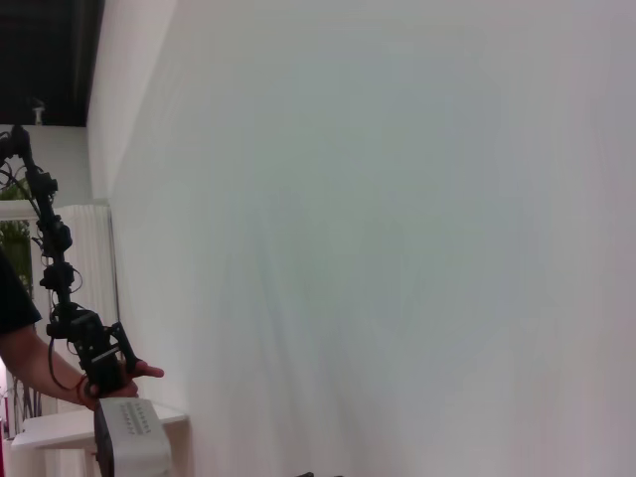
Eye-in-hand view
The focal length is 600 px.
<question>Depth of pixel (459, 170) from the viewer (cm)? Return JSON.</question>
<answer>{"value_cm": 66.6}</answer>
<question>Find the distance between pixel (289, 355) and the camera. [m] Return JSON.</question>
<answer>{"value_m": 1.125}</answer>
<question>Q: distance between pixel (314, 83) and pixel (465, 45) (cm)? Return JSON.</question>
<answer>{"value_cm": 36.8}</answer>
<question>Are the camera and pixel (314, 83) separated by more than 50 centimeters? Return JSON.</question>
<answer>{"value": true}</answer>
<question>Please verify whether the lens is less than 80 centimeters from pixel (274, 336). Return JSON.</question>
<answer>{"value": false}</answer>
